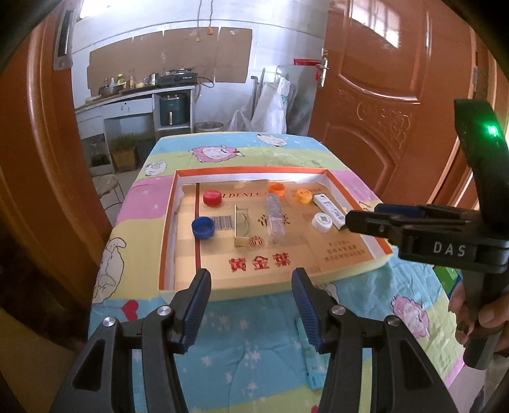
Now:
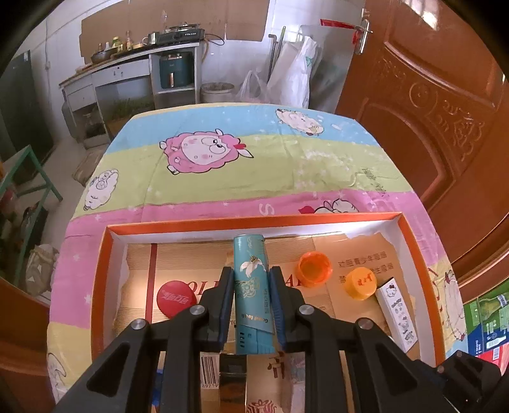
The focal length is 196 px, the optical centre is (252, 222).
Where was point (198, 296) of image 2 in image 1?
[222, 197]
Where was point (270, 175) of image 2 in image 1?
[254, 162]
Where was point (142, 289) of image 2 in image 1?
[192, 198]
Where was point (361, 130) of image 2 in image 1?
[316, 143]
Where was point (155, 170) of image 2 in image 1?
[190, 161]
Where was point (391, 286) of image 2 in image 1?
[322, 196]
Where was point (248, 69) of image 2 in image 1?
[235, 108]
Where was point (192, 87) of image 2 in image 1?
[188, 126]
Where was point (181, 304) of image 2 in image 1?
[215, 198]
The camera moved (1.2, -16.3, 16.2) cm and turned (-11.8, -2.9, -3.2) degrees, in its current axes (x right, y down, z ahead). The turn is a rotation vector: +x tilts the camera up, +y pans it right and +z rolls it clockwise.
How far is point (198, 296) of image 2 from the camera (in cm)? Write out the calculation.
Match in image 1: (222, 197)
Lens distortion: too large to triangulate
Depth by eye ≈ 14.0 cm
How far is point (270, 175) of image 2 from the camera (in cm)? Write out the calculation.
Match in image 1: (254, 162)
Lens distortion: small
With the camera's turn undone = (254, 162) rotated by (11.8, 2.9, 3.2) degrees = (269, 114)
Shift in y = 114 - 175 = -61 px
Pixels from centre = 114 - 222 = -108 px
Depth = (focal length × move down - pixels from centre × move ahead) / shift = (196 × (-16.3) - (-108) × 16.2) / (-61) = (-3194.8 - (-1749.6)) / (-61) = -1445.2 / (-61) = 23.7 cm
